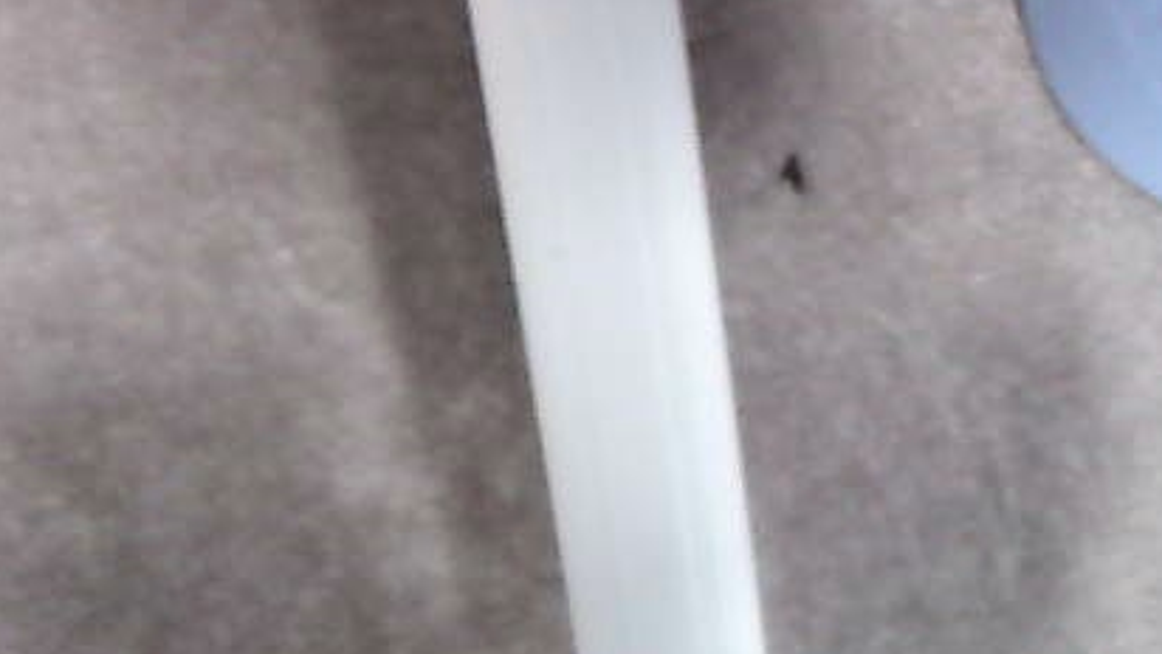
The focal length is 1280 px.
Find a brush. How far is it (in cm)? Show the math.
Pixel: (630, 435)
Opposite edges: (542, 448), (735, 421)
Span in the image = √((735 − 542)² + (448 − 421)²) = 195 px
Real span ≈ 1.9 cm
Distance = focal length × real span ÷ span in the image = 1280 × 1.9 ÷ 195 = 12.5 cm
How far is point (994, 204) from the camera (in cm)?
13.9
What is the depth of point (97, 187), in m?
0.132
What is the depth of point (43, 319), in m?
0.132
